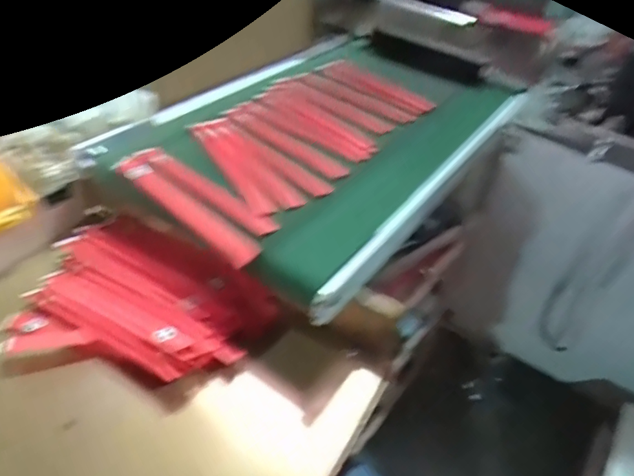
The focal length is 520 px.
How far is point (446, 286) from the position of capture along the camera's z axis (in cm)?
112.8

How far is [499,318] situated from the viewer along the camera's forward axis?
3.702 feet

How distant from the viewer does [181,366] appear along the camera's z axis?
0.554m

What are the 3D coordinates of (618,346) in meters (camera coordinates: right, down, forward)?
(0.704, 0.255, 1.207)

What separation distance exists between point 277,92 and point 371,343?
45.9 cm

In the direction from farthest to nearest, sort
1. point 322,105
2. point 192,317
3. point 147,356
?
point 322,105
point 192,317
point 147,356

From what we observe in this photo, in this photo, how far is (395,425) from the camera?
1059mm

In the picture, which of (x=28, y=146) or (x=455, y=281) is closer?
(x=28, y=146)

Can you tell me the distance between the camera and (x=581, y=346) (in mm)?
1246

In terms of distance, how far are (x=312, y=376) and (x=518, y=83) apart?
2.652ft

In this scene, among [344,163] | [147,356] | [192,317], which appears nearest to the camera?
[147,356]

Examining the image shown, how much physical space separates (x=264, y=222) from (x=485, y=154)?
451 mm

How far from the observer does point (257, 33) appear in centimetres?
116.4

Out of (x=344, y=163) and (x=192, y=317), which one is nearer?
(x=192, y=317)

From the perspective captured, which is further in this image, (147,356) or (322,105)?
(322,105)

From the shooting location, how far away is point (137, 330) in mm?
596

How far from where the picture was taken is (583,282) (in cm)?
110.7

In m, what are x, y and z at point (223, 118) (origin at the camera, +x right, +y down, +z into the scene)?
(-0.144, -0.185, 0.795)

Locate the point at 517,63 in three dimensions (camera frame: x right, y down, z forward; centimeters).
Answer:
(41.7, -36.2, 107.0)

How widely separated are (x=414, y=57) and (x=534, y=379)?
733mm

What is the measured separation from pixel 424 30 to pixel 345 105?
408mm

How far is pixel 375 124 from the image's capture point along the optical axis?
0.835 meters

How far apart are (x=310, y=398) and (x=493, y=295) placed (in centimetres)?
61.6
